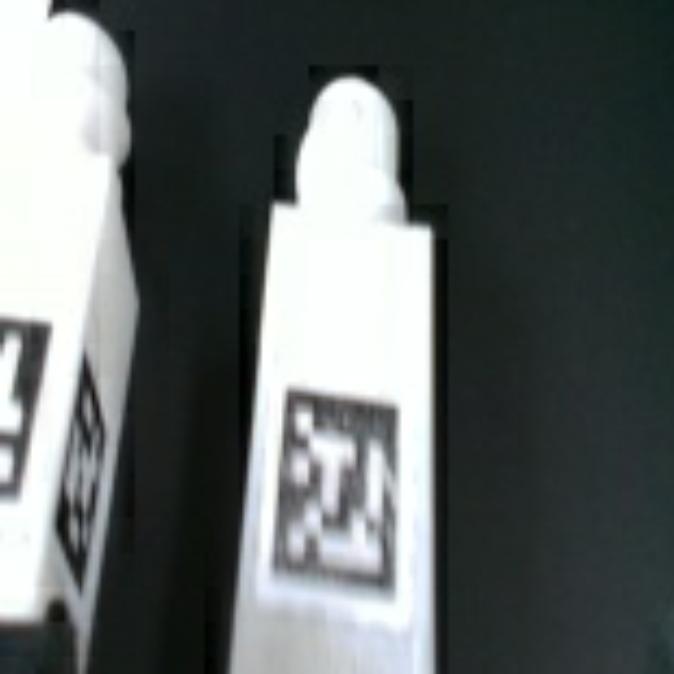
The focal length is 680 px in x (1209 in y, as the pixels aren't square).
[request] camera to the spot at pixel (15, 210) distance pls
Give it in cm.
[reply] 12.2 centimeters
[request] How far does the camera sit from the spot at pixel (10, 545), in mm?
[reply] 104 millimeters
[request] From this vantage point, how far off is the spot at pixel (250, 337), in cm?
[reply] 15.1 centimeters
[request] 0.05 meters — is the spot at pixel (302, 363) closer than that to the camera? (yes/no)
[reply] no
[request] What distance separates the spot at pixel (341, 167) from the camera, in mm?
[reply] 136 millimeters
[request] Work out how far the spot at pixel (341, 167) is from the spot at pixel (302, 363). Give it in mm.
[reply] 30 millimeters
